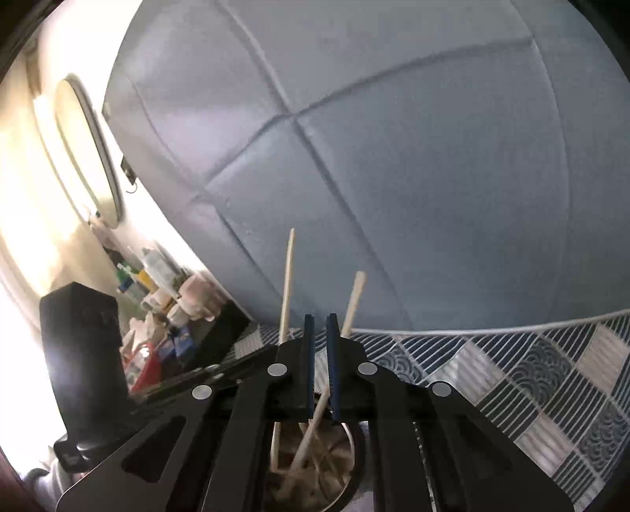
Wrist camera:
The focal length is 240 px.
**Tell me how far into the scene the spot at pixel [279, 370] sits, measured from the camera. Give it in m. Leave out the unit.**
0.08

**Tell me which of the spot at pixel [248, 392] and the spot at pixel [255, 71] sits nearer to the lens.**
spot at pixel [248, 392]

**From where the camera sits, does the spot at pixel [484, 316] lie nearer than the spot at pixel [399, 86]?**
No.

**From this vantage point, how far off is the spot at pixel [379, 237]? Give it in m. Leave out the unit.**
0.23

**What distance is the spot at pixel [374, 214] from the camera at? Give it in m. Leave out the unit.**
0.22

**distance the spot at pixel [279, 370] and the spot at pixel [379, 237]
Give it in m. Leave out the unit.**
0.19

